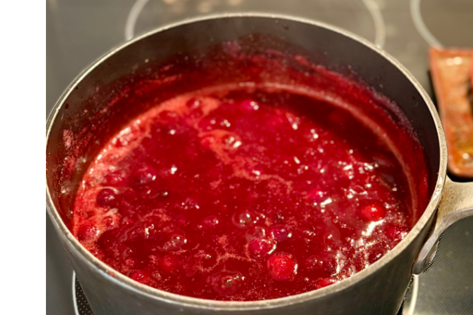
In this picture, how far from the camera is the pot rim at pixel (272, 302)? No need to be exact. Tell me briefly. Answer: 46 cm or so.
What's the distance from my viewpoint to the spot at (326, 125)? No need to be exact. Tell me briefly. Answer: 61 cm.
What's the z-distance of the spot at (436, 283) from the camera? No need to be exact. Answer in a sentence. Answer: I'd estimate 58 cm.
Please tell me the depth of the spot at (229, 250) as seen from the camera. No need to be exact. Tell me briefly. Answer: Close to 54 cm.
Estimate the true distance between the pot rim at pixel (272, 302) and the spot at (358, 164). No need to be exact. Answer in a sentence. Answer: I get 15 cm.
What's the range from the camera to the spot at (358, 164)? No need to be exact. Answer in a sentence. Answer: It's about 58 cm away.
Compute the norm of the vector from the spot at (436, 283) to the spot at (229, 250). No need to be exact. Answer in a sentence. Answer: That's roughly 12 cm.
